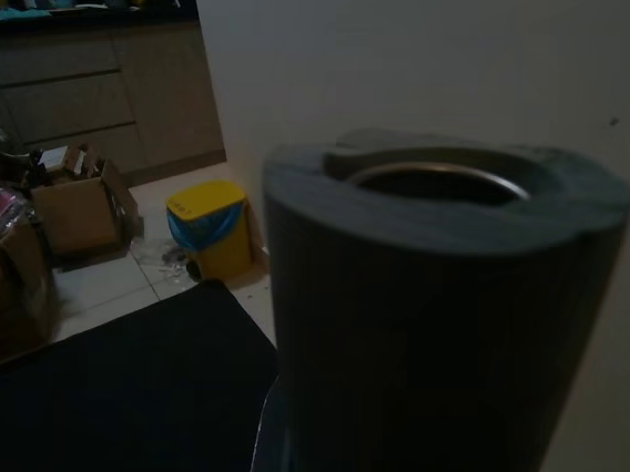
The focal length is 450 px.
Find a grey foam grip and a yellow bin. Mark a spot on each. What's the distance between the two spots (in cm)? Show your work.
Grey foam grip: pixel (436, 318), depth ≈ 8.5 cm
Yellow bin: pixel (206, 213), depth ≈ 131.0 cm
Difference across the image ≈ 39.4 cm
Depth difference = 131.0 - 8.5 = 122.5 cm
Distance = √(difference across the image² + depth difference²) = √(39.4² + 122.5²) = 128.7 cm
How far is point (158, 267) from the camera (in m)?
1.513
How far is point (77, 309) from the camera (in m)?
1.335
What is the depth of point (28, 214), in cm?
121.8
